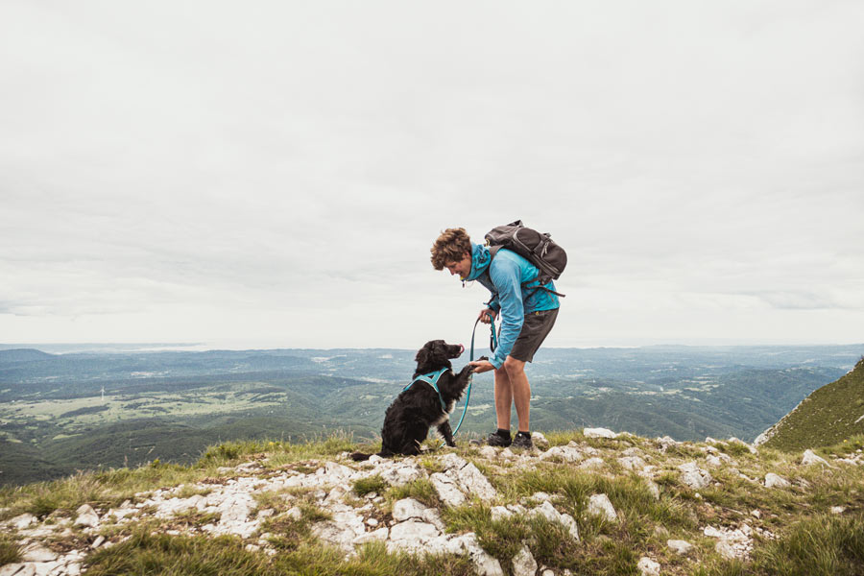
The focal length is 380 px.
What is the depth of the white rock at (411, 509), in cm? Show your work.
Opposite edges: (391, 512), (426, 507)
True span: about 34.4 cm
Span in the image = sqrt((426 - 391)^2 + (512 - 507)^2) = 35 px
Depth = focal length * true span / span in the image = 380 * 34.4 / 35 = 373.5 cm
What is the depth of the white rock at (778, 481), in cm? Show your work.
Opposite edges: (764, 483), (789, 483)
True span: about 32.6 cm
Span in the image = 789 - 764 = 25 px
Depth = focal length * true span / span in the image = 380 * 32.6 / 25 = 495.5 cm
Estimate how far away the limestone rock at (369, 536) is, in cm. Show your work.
Opposite edges: (353, 540), (388, 533)
True span: about 32.7 cm
Span in the image = sqrt((388 - 353)^2 + (540 - 533)^2) = 36 px
Depth = focal length * true span / span in the image = 380 * 32.7 / 36 = 345.2 cm
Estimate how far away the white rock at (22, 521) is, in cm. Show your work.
Opposite edges: (9, 525), (35, 516)
True span: about 25.2 cm
Span in the image = sqrt((35 - 9)^2 + (525 - 516)^2) = 28 px
Depth = focal length * true span / span in the image = 380 * 25.2 / 28 = 342.0 cm
